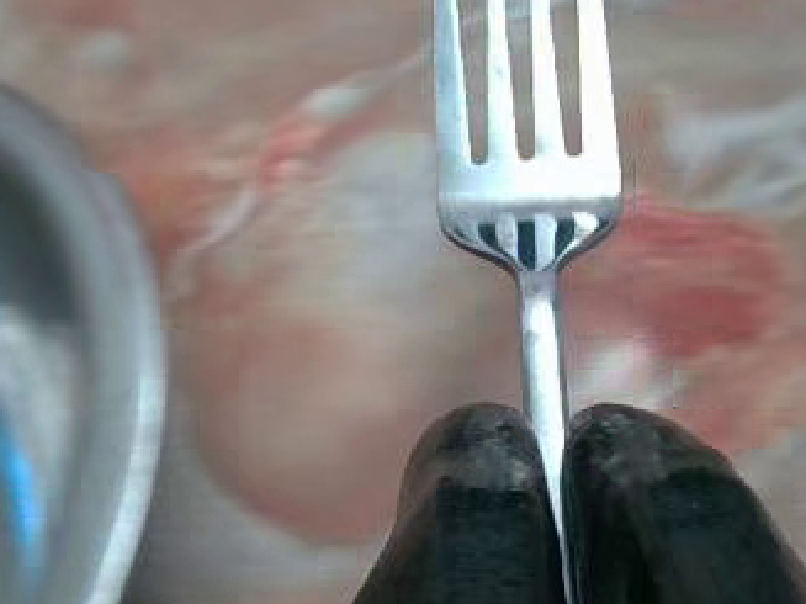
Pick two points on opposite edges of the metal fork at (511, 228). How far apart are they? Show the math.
Actual size: about 2.1 cm
Edge pixels: (445, 231), (612, 225)
Size in pixels = sqrt((612 - 445)^2 + (231 - 225)^2) = 167 px
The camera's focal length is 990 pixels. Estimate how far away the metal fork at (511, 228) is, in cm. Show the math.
Depth = focal length * actual size / size in pixels = 990 * 2.1 / 167 = 12.4 cm
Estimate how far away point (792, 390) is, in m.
0.154
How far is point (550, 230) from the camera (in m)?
0.124
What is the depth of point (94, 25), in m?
0.251
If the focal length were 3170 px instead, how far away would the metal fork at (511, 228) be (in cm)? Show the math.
Depth = focal length * actual size / size in pixels = 3170 * 2.1 / 167 = 39.9 cm
